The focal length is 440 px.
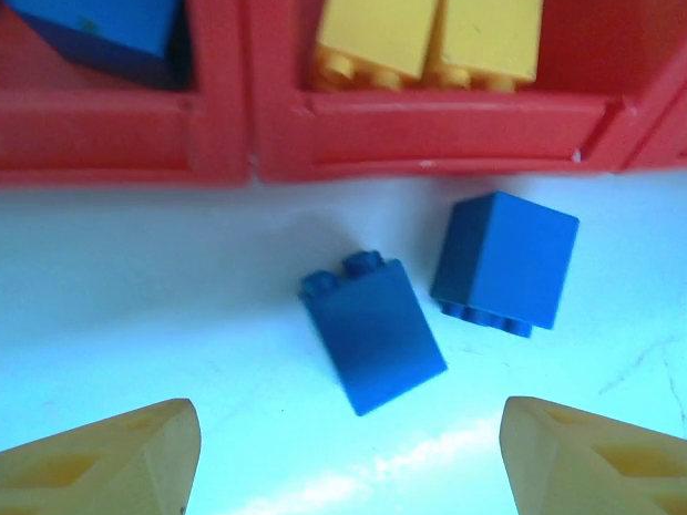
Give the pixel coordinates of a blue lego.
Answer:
(98, 27)

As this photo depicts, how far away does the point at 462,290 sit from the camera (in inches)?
5.64

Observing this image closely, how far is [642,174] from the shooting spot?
18.6 cm

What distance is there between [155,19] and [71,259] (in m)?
0.082

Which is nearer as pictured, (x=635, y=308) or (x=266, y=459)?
(x=266, y=459)

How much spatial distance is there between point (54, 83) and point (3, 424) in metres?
0.113

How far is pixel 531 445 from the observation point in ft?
0.260

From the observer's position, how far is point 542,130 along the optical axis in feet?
0.437

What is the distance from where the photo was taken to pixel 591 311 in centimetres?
18.1

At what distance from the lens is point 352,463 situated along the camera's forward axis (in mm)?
162

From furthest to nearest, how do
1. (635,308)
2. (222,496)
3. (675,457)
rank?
(635,308), (222,496), (675,457)

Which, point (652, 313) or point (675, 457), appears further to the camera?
point (652, 313)

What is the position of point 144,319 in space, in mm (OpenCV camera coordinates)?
(-68, 21, 149)

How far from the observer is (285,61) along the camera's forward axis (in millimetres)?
99

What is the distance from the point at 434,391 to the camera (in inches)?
6.63

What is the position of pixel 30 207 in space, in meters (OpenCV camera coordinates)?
(-0.103, -0.016, 0.142)

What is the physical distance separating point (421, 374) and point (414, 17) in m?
0.108

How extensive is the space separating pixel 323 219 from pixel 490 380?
3.62 inches
